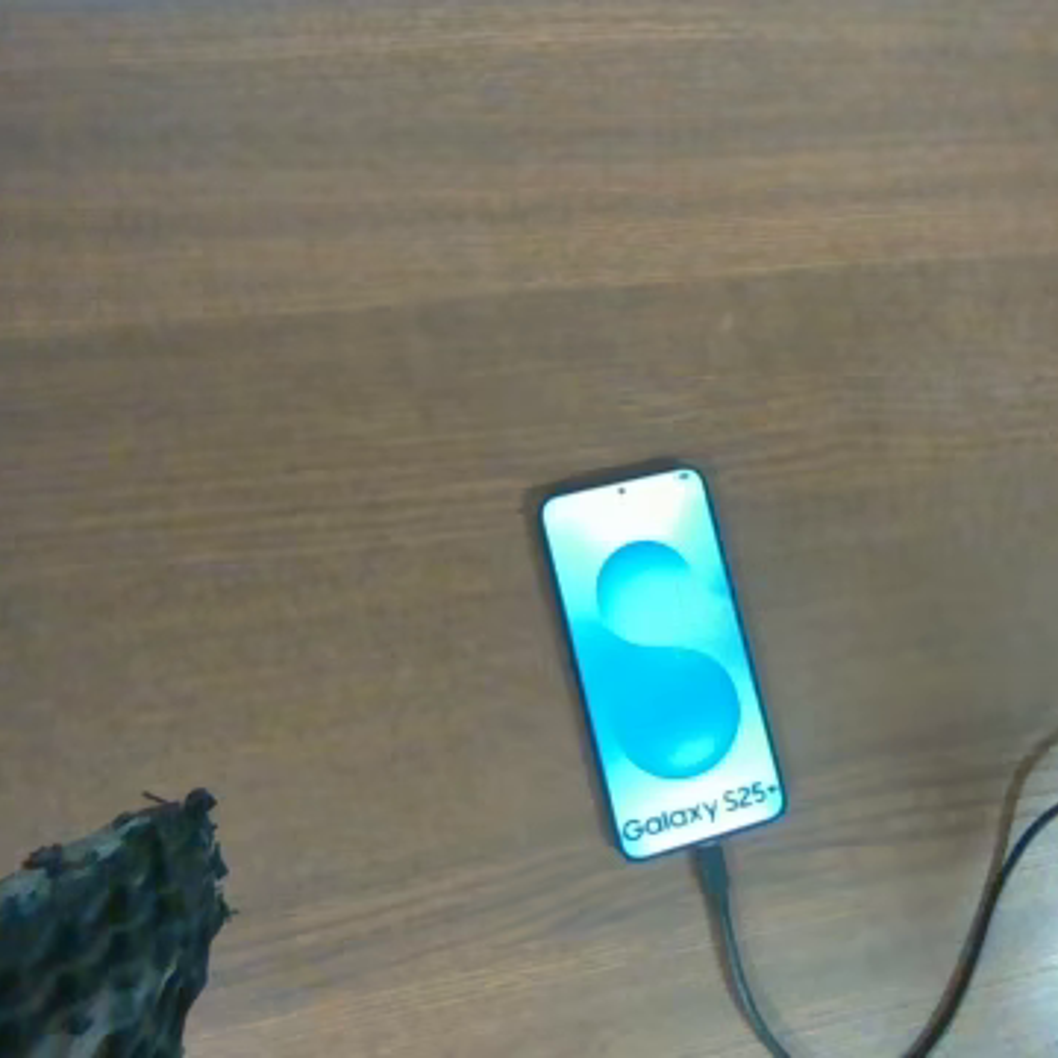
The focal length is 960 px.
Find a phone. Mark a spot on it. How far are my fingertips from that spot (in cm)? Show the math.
Where the fingertips would meet: pixel (665, 869), depth ≈ 9.5 cm
Phone: pixel (630, 530), depth ≈ 41.3 cm
Forward = object depth − fingertip depth = 41.3 − 9.5 = 31.8 cm
Right of the fingertips ≈ -1.8 cm
Down from the fingertips ≈ -3.4 cm
Distance = √(forward² + right² + down²) = √(31.8² + (-1.8)² + (-3.4)²) = 32.0 cm
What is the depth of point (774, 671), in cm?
42.7
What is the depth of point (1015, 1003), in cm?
42.9
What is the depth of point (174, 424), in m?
0.389
